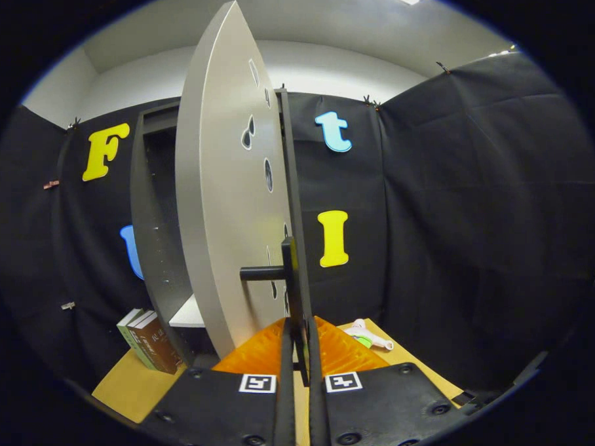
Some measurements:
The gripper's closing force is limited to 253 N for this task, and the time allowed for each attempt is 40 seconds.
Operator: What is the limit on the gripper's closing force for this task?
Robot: The gripper's closing force is limited to 253 N.
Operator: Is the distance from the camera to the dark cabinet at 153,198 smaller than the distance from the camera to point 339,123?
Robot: Yes
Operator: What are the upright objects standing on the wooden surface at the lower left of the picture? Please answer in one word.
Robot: Books
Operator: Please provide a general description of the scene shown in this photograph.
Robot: A gripper with orange fingers and black-and-white square markers is positioned at a tall, pale door with a black handle, which stands open on a cabinet. Black fabric decorated with colourful letters hangs behind it. Books and a pale object with a green part rest on light wooden surfaces on either side.
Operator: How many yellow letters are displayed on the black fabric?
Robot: Two letters
